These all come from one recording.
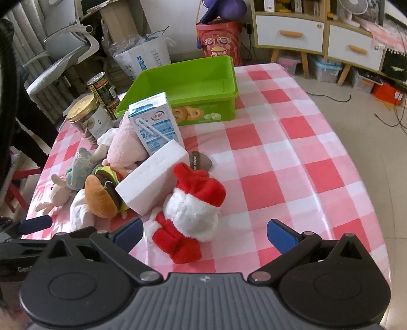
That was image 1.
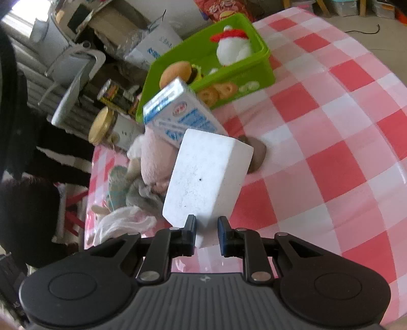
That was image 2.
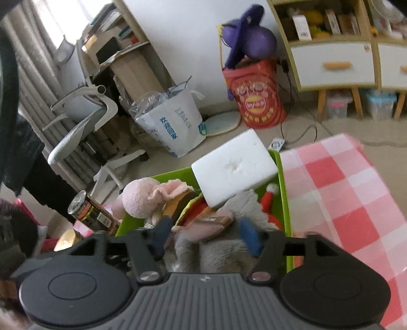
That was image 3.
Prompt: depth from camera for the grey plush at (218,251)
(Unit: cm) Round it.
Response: 14 centimeters.

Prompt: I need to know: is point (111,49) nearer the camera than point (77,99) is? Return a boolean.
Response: False

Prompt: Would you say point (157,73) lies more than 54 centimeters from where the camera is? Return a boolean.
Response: True

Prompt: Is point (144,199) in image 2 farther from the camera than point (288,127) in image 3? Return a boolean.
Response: False

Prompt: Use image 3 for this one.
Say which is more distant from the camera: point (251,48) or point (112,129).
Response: Point (112,129).

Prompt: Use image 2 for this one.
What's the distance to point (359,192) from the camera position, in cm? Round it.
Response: 15 centimeters.

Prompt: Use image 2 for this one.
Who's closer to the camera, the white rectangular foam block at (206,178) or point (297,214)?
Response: The white rectangular foam block at (206,178).

